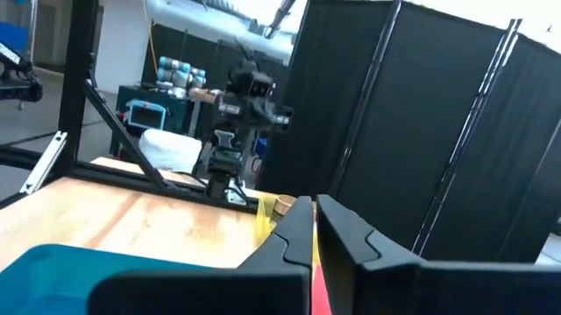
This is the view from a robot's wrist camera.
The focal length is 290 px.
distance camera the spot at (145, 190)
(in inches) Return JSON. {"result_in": 28.0}
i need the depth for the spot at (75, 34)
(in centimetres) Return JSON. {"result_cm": 60.0}
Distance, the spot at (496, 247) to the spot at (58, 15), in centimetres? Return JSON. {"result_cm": 517.0}
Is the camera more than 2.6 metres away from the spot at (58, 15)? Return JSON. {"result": true}
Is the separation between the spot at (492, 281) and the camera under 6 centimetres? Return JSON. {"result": true}
